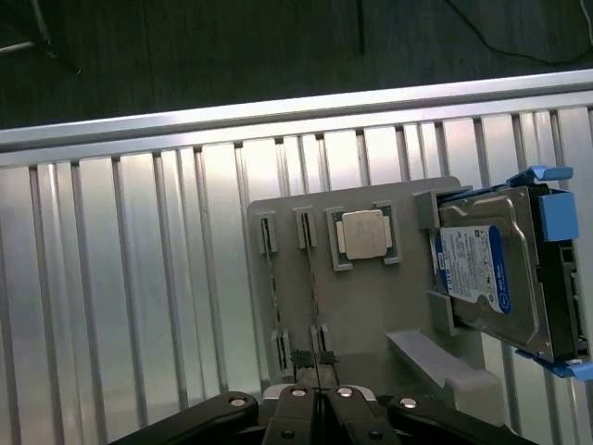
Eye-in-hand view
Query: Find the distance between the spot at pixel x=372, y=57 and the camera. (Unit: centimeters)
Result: 123.8 cm
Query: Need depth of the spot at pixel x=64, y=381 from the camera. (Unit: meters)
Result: 0.342 m
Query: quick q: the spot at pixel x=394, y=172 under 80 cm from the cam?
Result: yes
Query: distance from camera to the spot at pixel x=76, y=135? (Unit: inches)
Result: 13.7 in
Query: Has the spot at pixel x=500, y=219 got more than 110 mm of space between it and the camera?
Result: yes
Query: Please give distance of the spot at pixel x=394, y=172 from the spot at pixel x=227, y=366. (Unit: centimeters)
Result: 24.7 cm
